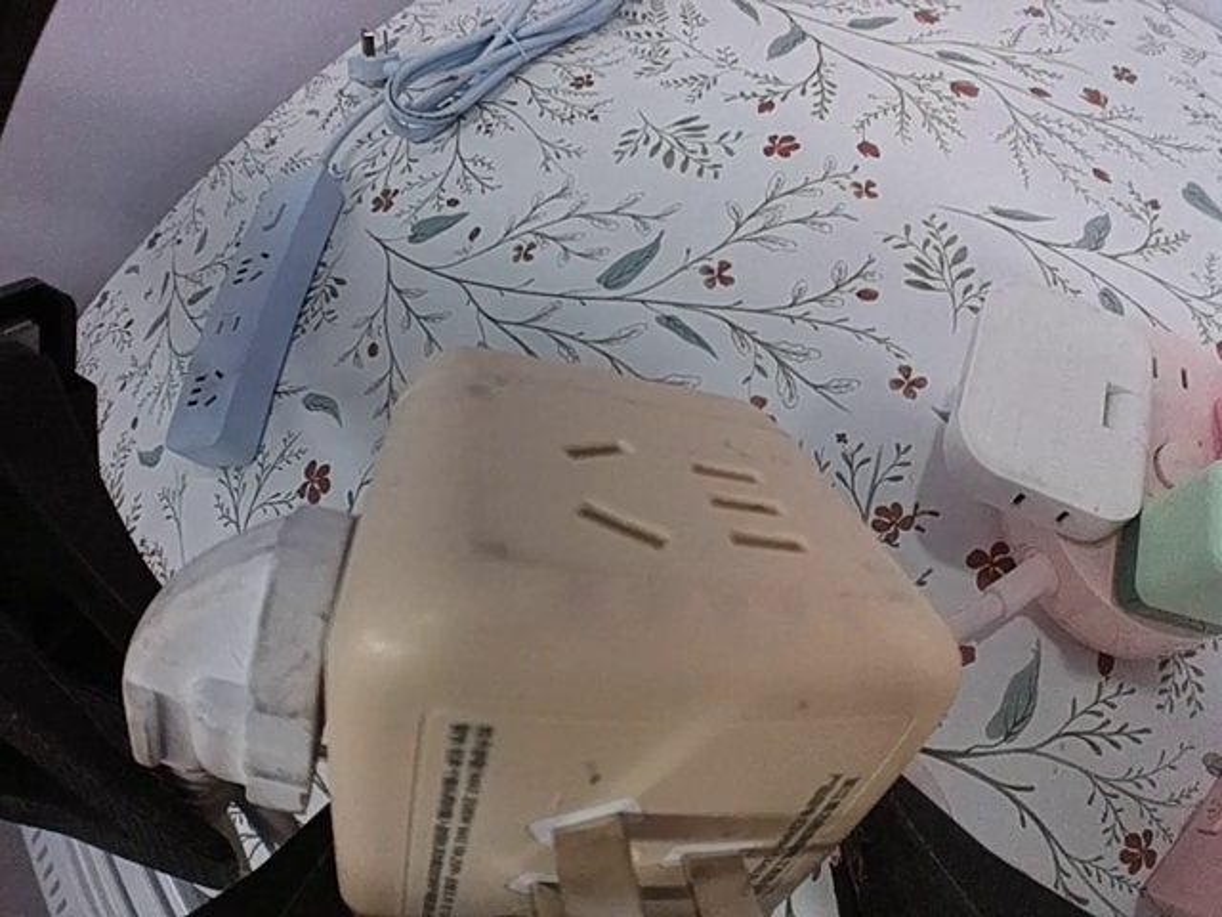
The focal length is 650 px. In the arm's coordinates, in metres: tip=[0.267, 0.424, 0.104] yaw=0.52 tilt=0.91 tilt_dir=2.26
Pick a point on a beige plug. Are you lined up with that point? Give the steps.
Beige plug: at (617, 616)
Going straight down, the gripper lands at: (621, 790)
Gap right in the image ≈ 0.012 m
Gap up in the image ≈ 0.017 m
Image right, in the arm's axes = (cos(yaw), sin(yaw)) = (cos(0.52), sin(0.52)) = (0.868, 0.497)
Image up, in the arm's axes = (-sin(yaw), cos(yaw)) = (-0.497, 0.868)
Move = gap right * image right + gap up * image up = 0.012 * (0.868, 0.497) + 0.017 * (-0.497, 0.868) = (0.002, 0.021) m
New position = tip + move = (0.267, 0.424) + (0.002, 0.021) = (0.269, 0.445) m
Distance to move = sqrt(0.002^2 + 0.021^2) = 0.021 m
Lined up (within 0.02 m)? 0.021 >= 0.02, so no
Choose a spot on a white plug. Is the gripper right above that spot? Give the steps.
White plug: at (1051, 419)
Going straight down, the gripper lands at: (621, 790)
Gap right in the image ≈ 0.103 m
Gap up in the image ≈ 0.073 m
Image right, in the arm's axes = (cos(yaw), sin(yaw)) = (cos(0.52), sin(0.52)) = (0.868, 0.497)
Image up, in the arm's axes = (-sin(yaw), cos(yaw)) = (-0.497, 0.868)
Move = gap right * image right + gap up * image up = 0.103 * (0.868, 0.497) + 0.073 * (-0.497, 0.868) = (0.053, 0.115) m
New position = tip + move = (0.267, 0.424) + (0.053, 0.115) = (0.320, 0.539) m
Distance to move = sqrt(0.053^2 + 0.115^2) = 0.127 m
Lined up (within 0.02 m)? 0.127 >= 0.02, so no
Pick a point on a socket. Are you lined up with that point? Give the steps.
Socket: at (218, 421)
Going straight down, the gripper lands at: (621, 790)
Gap right in the image ≈ -0.193 m
Gap up in the image ≈ 0.134 m
Image right, in the arm's axes = (cos(yaw), sin(yaw)) = (cos(0.52), sin(0.52)) = (0.868, 0.497)
Image up, in the arm's axes = (-sin(yaw), cos(yaw)) = (-0.497, 0.868)
Move = gap right * image right + gap up * image up = -0.193 * (0.868, 0.497) + 0.134 * (-0.497, 0.868) = (-0.234, 0.020) m
New position = tip + move = (0.267, 0.424) + (-0.234, 0.020) = (0.033, 0.444) m
Distance to move = sqrt((-0.234)^2 + 0.020^2) = 0.235 m
Lined up (within 0.02 m)? 0.235 >= 0.02, so no
